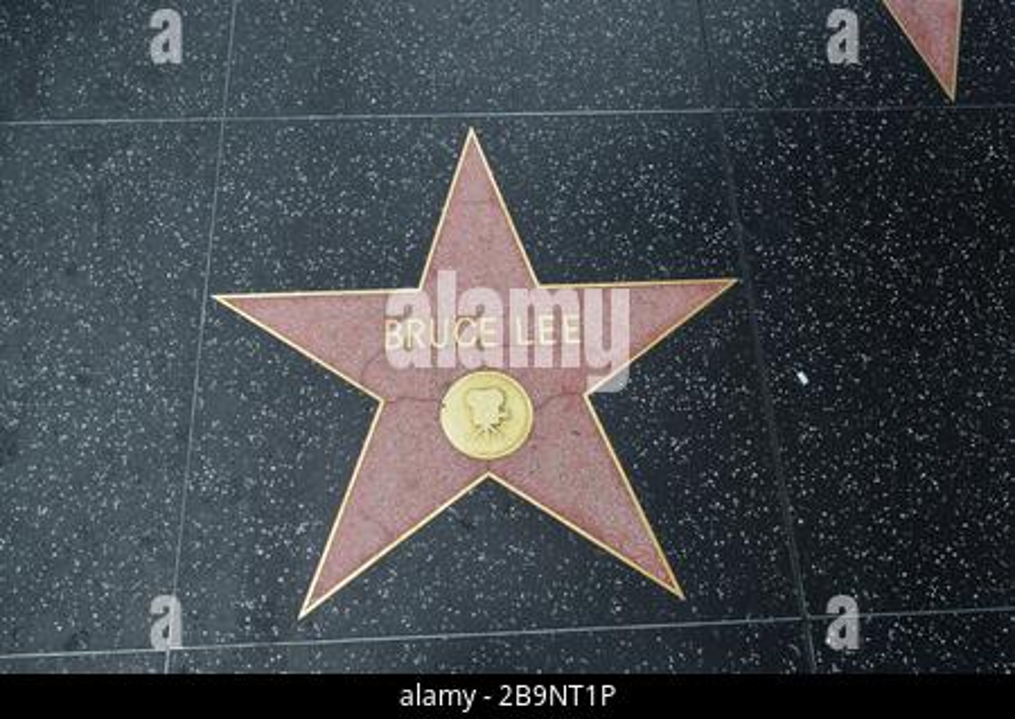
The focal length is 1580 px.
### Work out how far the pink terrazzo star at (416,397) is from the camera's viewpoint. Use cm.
Approximately 258.3 cm.

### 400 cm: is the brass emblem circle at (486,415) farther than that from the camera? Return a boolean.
False

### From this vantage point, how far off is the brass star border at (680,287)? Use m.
It's 2.650 m away.

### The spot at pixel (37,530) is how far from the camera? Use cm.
Approximately 253.3 cm.

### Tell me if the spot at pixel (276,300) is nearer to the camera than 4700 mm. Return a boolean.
True

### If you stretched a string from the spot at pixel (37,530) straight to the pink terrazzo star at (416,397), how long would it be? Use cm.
About 64.2 cm.

